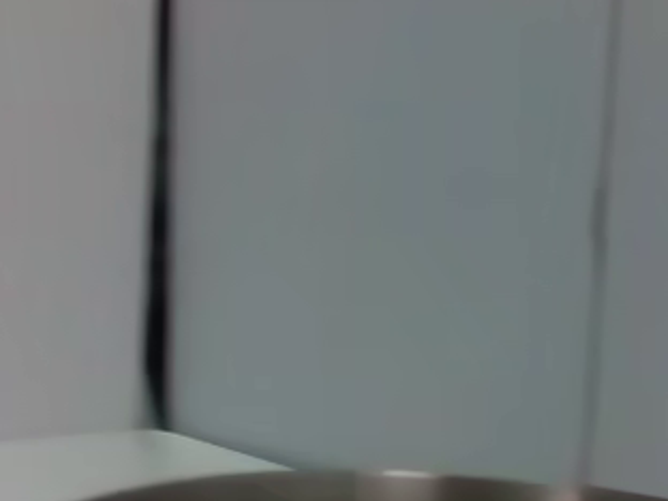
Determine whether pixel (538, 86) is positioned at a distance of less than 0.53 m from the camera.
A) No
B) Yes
A)
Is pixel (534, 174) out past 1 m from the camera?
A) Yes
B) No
B)
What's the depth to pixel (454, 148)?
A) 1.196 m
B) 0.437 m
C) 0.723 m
C)
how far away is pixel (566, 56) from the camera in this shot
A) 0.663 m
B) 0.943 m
A)
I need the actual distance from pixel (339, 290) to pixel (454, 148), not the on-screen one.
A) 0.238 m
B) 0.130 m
B)
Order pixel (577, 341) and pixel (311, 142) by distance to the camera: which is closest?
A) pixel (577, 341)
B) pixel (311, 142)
A)
